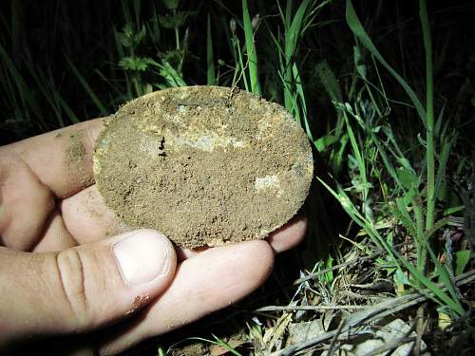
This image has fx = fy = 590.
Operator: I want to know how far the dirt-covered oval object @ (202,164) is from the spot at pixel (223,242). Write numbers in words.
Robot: Three centimetres
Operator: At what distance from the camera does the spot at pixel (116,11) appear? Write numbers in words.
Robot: Thirty centimetres
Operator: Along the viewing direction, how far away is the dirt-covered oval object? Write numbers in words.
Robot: Twenty-one centimetres
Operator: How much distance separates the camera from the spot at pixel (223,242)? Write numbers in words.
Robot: Twenty-one centimetres
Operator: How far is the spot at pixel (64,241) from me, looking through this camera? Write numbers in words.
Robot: Twenty-four centimetres
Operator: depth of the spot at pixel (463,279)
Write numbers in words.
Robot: Twenty-one centimetres
